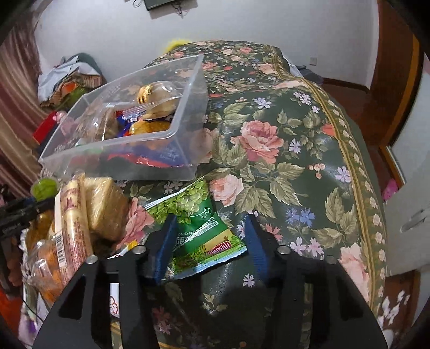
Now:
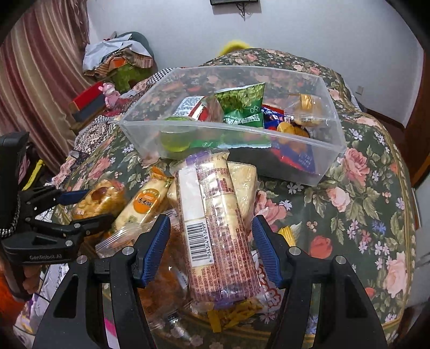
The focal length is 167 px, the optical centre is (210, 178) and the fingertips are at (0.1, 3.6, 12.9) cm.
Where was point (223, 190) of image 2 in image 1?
[68, 207]
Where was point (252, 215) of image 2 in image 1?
[119, 224]
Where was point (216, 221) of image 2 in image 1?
[66, 232]
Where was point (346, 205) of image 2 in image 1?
[236, 195]
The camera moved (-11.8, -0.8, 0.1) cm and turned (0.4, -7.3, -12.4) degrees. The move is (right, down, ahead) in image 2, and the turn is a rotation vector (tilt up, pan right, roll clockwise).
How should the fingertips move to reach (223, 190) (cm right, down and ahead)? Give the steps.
Match in image 1: (68, 207)
Lens distortion: too large to triangulate
Depth ≈ 11.6 cm
Right of the camera = (x - centre x) × depth / focal length = (223 - 210) × 11.6 / 167 = 0.9 cm
Down from the camera = (y - centre y) × depth / focal length = (190 - 178) × 11.6 / 167 = 0.8 cm
Offset = (right, down, depth) - fingertips = (0.9, 0.8, 11.6) - (0.1, 3.6, 12.9) = (0.8, -2.8, -1.3) cm
Between the fingers? no
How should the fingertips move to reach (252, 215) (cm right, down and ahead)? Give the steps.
Match in image 1: (119, 224)
Lens distortion: too large to triangulate
Depth ≈ 14.4 cm
Right of the camera ≈ 3.8 cm
Down from the camera ≈ 3.4 cm
Offset = (right, down, depth) - fingertips = (3.8, 3.4, 14.4) - (0.1, 3.6, 12.9) = (3.7, -0.2, 1.5) cm
Between the fingers? maybe
